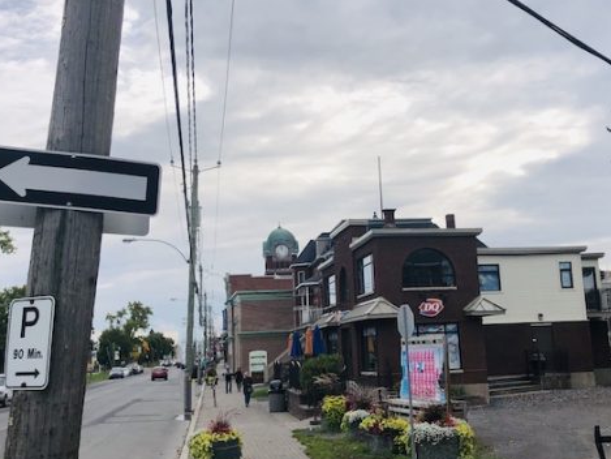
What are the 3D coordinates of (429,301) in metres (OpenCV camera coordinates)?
(4.82, 2.81, 27.29)

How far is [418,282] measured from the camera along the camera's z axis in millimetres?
27973

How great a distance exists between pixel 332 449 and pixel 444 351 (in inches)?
131

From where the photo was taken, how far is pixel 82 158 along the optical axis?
143 inches

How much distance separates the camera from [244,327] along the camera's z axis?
57.7m

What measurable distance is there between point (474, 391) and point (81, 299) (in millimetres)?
25215

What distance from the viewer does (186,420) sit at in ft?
87.0

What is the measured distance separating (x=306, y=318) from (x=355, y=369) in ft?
48.0

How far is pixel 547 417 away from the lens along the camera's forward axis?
1949cm

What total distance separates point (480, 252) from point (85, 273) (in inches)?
1160

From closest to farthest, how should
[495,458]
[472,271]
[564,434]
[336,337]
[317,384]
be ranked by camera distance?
1. [495,458]
2. [564,434]
3. [317,384]
4. [472,271]
5. [336,337]

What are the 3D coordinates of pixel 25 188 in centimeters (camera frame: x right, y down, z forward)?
(-138, -20, 354)

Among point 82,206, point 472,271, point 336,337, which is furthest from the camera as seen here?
point 336,337

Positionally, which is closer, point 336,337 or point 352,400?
point 352,400

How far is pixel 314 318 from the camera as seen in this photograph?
41750mm

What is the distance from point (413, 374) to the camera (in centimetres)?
1593

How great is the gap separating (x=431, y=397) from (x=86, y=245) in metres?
12.6

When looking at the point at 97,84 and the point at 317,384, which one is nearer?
the point at 97,84

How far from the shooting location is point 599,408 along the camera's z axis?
21.2 metres

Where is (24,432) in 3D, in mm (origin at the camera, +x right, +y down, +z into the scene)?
(-1272, 917, 3248)

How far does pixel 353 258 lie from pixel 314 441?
1480cm

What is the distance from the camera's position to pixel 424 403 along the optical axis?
14.4 m
